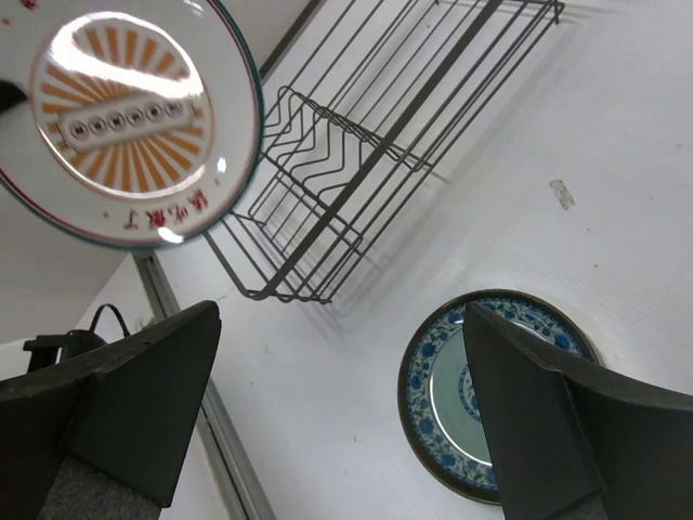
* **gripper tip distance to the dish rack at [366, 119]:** 422 millimeters
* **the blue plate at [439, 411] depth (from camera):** 333 millimeters
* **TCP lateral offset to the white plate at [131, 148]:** 155 millimeters left
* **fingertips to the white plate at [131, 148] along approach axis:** 169 millimeters
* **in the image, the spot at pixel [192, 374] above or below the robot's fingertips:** Below
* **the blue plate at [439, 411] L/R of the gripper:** Right
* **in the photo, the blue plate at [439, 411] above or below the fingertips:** Below
